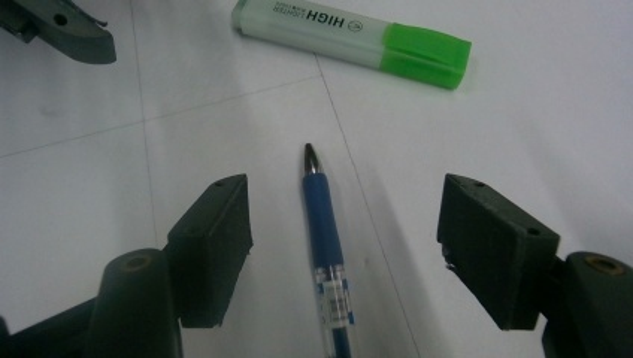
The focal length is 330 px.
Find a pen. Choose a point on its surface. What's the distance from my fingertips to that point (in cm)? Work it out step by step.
Where the fingertips would meet: pixel (341, 197), depth ≈ 11.2 cm
Pen: pixel (336, 316), depth ≈ 11.7 cm
Forward = object depth − fingertip depth = 11.7 − 11.2 = 0.5 cm
Right of the fingertips ≈ -0.1 cm
Down from the fingertips ≈ 4.4 cm
Total distance = √(forward² + right² + down²) = √(0.5² + (-0.1)² + 4.4²) = 4.4 cm
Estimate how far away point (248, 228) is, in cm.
9.6
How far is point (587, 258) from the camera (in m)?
0.064
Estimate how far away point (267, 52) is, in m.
0.172
